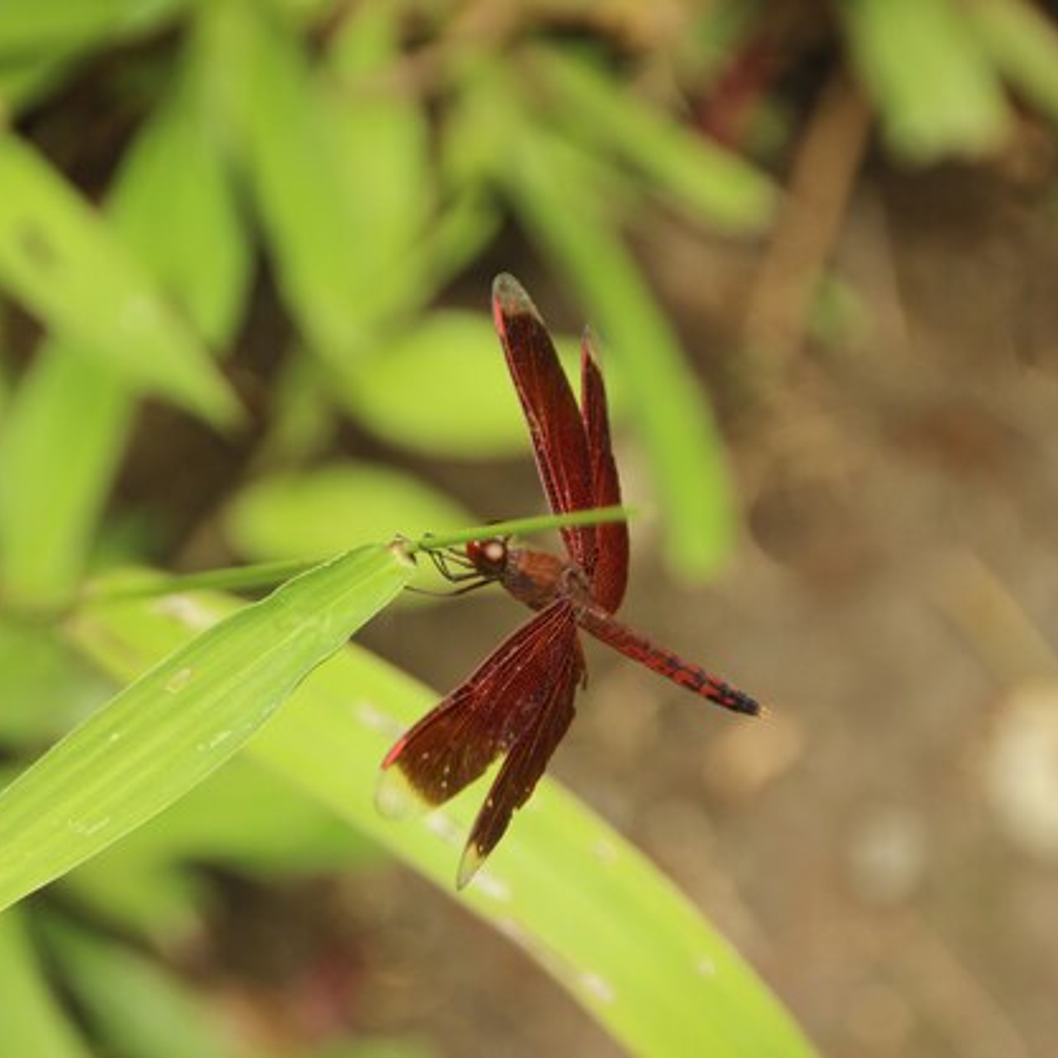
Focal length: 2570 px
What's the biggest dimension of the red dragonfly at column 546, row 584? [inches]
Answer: Around 1.9 inches, longest side.
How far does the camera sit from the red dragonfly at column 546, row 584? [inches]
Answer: 8.7 inches from the camera.
